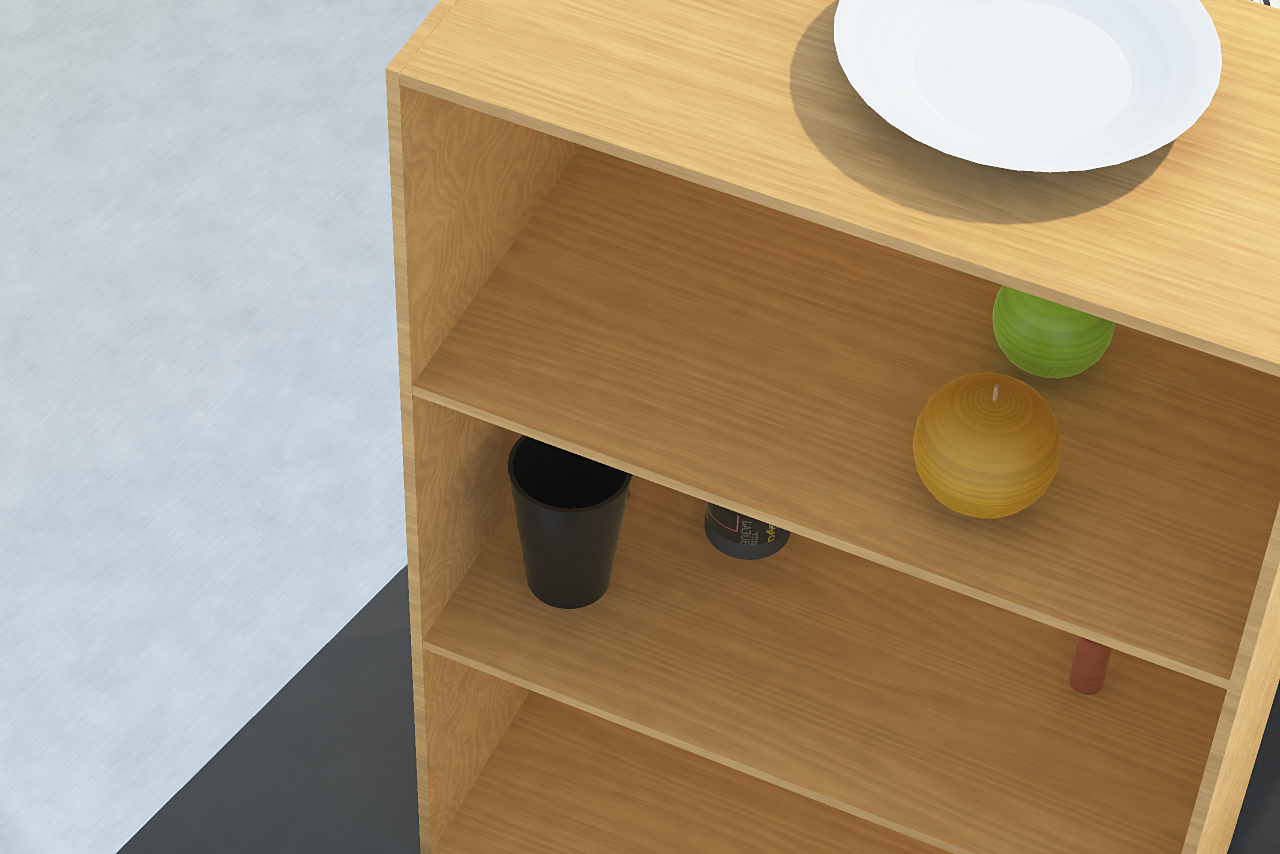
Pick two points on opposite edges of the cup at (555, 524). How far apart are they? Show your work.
Actual size ~ 6.5 cm
Opposite edges: (516, 516), (618, 537)
Size in pixels = sqrt((618 - 516)**2 + (537 - 516)**2) = 104 px
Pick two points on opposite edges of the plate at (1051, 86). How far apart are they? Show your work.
Actual size ~ 18.2 cm
Opposite edges: (853, 86), (1217, 86)
Size in pixels = 1217 - 853 = 364 px
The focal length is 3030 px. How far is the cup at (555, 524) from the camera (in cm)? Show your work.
Depth = focal length * actual size / size in pixels = 3030 * 6.5 / 104 = 189.4 cm
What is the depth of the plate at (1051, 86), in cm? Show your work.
Depth = focal length * actual size / size in pixels = 3030 * 18.2 / 364 = 151.5 cm
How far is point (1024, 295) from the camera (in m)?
1.69
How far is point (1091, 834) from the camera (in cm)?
179.1
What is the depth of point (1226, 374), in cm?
172.8
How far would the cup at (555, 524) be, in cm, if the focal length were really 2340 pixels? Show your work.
Depth = focal length * actual size / size in pixels = 2340 * 6.5 / 104 = 146.2 cm
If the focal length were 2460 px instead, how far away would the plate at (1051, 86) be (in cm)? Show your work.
Depth = focal length * actual size / size in pixels = 2460 * 18.2 / 364 = 123.0 cm
